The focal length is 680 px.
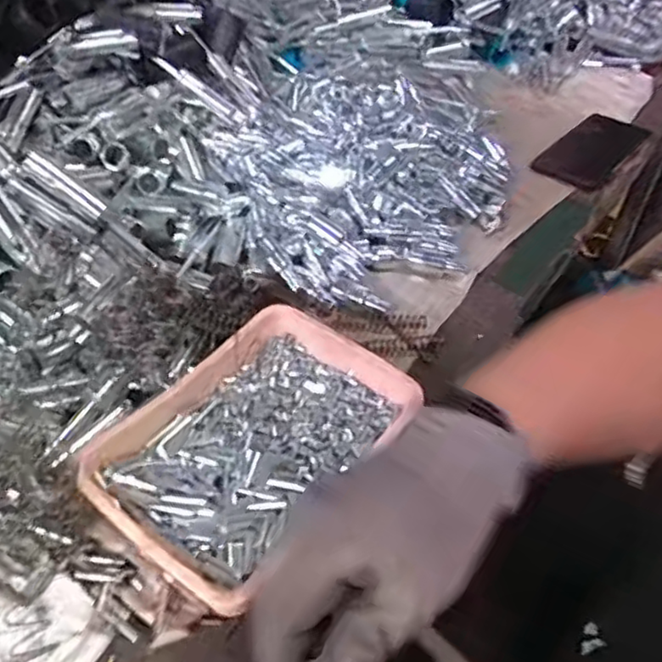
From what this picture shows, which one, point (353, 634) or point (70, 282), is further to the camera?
point (70, 282)

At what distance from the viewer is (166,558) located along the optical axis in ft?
1.209

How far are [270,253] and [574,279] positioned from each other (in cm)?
54.7

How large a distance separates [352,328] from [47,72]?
35.7 centimetres

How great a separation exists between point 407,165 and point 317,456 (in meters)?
0.326

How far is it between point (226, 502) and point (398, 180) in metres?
0.365

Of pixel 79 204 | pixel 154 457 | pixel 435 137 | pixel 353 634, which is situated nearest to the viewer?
pixel 353 634

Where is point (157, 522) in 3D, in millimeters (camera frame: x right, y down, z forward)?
(-103, 113, 400)

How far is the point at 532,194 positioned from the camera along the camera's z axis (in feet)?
2.358

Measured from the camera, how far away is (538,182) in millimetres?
731

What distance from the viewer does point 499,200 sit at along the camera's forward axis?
681 mm

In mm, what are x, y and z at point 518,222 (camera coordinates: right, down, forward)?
(190, -109, 684)

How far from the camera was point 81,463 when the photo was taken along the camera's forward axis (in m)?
0.407

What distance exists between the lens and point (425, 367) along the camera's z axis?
21.07 inches

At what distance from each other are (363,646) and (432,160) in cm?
51.8

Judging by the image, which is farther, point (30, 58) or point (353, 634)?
point (30, 58)

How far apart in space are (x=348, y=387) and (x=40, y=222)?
285 millimetres

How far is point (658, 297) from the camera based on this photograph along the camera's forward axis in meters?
0.413

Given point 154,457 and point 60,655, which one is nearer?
point 60,655

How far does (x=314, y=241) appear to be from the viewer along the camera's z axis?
0.586 meters

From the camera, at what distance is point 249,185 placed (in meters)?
0.633

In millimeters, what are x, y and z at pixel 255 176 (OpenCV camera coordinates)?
(-71, -144, 630)

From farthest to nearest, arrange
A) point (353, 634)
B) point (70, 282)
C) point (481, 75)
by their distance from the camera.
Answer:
1. point (481, 75)
2. point (70, 282)
3. point (353, 634)
